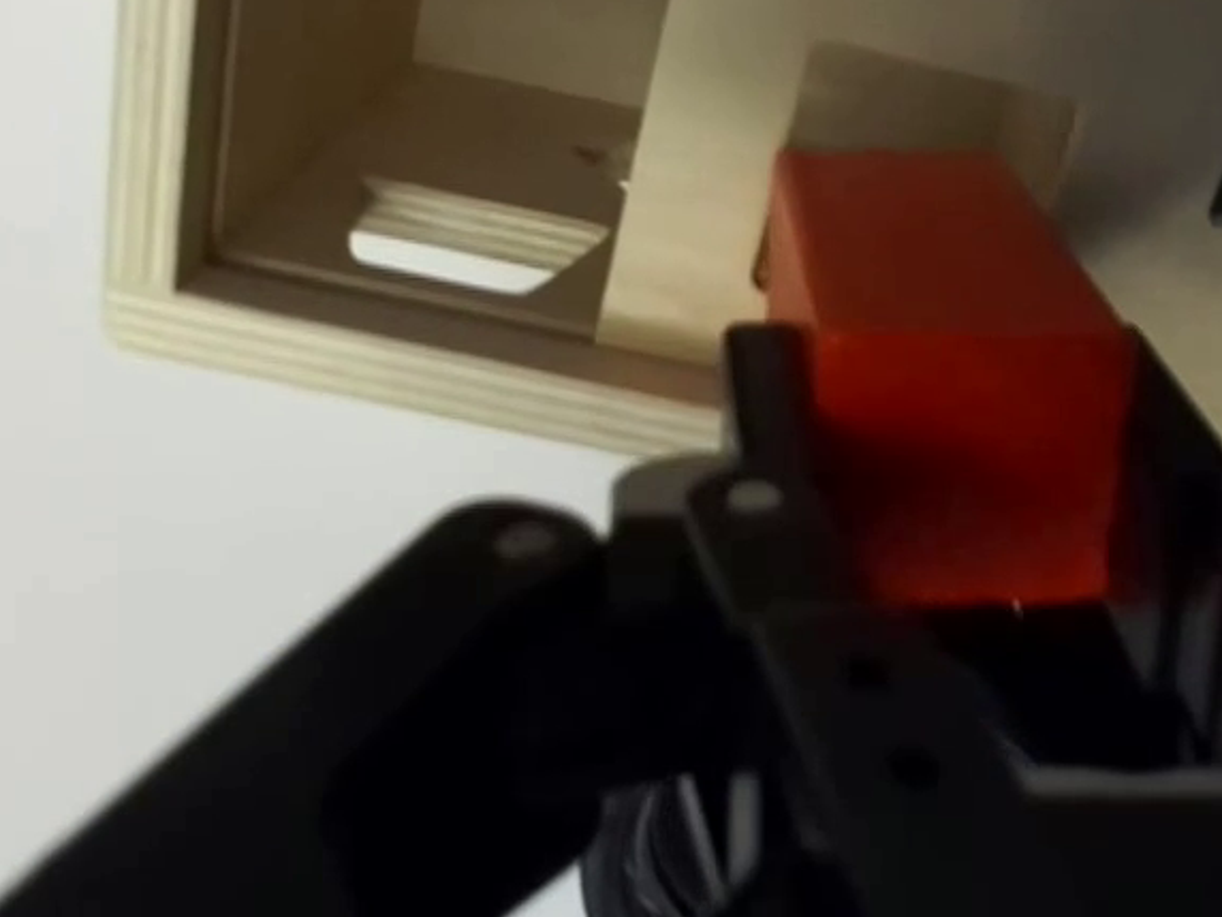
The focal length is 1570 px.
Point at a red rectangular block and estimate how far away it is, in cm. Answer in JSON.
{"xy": [962, 422], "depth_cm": 15.0}
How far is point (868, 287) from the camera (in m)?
0.158
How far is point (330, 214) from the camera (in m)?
0.247
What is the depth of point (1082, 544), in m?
0.153
